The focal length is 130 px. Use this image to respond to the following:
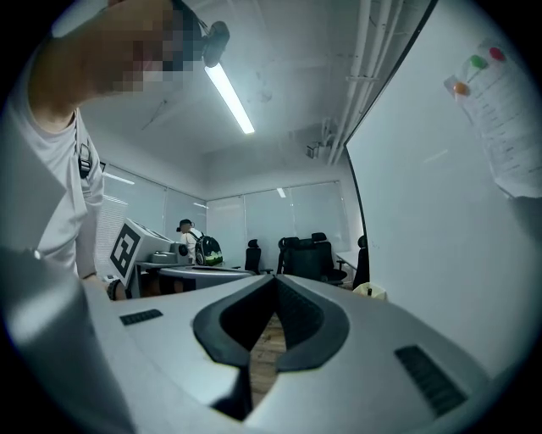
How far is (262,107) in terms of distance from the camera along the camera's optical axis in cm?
202.3

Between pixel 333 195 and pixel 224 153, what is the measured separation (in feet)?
9.976

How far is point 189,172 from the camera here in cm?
271.4

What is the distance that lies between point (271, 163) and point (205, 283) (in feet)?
10.440

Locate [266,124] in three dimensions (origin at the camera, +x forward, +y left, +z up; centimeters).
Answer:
(244.6, 14.1, 197.0)

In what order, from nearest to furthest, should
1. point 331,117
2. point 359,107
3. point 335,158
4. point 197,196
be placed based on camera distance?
point 359,107, point 331,117, point 335,158, point 197,196

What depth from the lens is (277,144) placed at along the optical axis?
2991 millimetres

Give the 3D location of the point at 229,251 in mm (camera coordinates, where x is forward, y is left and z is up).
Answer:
(2935, 1036, -888)

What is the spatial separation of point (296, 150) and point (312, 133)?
57.6cm

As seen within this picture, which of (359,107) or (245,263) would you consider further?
(245,263)

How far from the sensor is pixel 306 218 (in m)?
2.733

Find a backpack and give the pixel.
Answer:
(199,246)

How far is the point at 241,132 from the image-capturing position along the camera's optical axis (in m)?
2.615

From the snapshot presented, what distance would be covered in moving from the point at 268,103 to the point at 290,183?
171.0 cm

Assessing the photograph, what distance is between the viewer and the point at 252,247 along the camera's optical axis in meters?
2.714

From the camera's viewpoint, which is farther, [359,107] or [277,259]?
[277,259]

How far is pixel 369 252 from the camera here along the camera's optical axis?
49.6cm

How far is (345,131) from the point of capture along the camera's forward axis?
178.7cm
